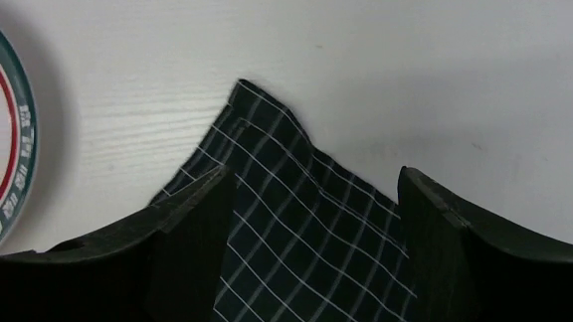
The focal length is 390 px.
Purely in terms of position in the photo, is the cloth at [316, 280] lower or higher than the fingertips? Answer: Lower
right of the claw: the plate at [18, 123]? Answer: No
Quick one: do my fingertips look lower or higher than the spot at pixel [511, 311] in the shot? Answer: Higher
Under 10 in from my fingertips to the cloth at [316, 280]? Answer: Yes
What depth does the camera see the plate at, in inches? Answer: 9.0
